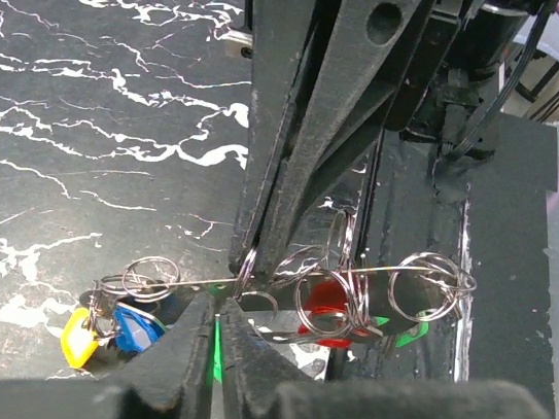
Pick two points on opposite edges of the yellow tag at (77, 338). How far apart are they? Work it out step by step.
Physical size ≈ 2.8 cm
Opposite edges: (70, 317), (85, 363)
Apparent size = √((85 − 70)² + (363 − 317)²) = 48 px
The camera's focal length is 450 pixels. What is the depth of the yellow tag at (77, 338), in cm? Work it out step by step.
Distance = focal length × physical size / apparent size = 450 × 2.8 / 48 = 26.2 cm
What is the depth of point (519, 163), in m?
0.323
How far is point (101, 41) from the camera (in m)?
0.368
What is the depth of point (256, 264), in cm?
14.1
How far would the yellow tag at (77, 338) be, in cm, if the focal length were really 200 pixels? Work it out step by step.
Distance = focal length × physical size / apparent size = 200 × 2.8 / 48 = 11.7 cm
